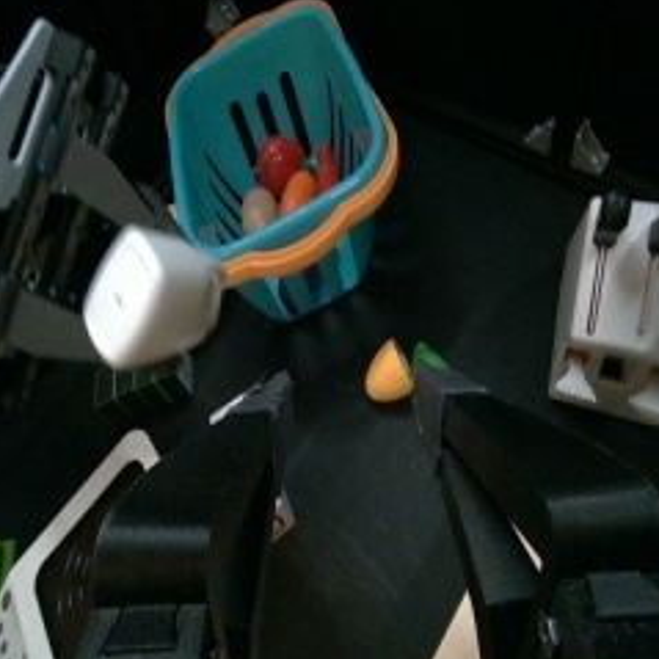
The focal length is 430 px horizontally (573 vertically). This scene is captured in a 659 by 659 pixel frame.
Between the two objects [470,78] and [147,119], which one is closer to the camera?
[470,78]

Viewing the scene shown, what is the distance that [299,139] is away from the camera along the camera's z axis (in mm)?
530

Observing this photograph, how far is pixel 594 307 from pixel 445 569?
16.7cm

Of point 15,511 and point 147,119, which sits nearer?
point 15,511

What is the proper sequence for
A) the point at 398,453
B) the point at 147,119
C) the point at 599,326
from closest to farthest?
the point at 599,326 < the point at 398,453 < the point at 147,119

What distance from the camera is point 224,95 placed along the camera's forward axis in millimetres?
487

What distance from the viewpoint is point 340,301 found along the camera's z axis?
440mm

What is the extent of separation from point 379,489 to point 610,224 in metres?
0.21

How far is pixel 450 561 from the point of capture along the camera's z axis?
0.31 m

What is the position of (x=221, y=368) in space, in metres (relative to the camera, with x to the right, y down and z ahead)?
(-0.110, 0.030, 0.444)

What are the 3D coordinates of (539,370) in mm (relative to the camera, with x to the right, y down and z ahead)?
(172, 25, 352)

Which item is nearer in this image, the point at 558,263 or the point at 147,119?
the point at 558,263

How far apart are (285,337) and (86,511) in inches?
8.76

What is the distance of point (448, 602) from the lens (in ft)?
0.98

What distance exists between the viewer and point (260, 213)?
470mm

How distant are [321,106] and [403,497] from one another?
0.34 meters

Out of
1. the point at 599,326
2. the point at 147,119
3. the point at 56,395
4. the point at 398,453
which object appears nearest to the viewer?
the point at 599,326

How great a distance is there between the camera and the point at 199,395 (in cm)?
43.6

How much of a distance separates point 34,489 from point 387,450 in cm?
36.5

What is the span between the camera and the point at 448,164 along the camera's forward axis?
0.48 meters

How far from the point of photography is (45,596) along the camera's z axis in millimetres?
376

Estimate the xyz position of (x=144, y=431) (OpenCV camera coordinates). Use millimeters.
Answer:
(-186, 77, 436)

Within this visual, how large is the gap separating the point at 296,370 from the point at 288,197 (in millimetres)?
150
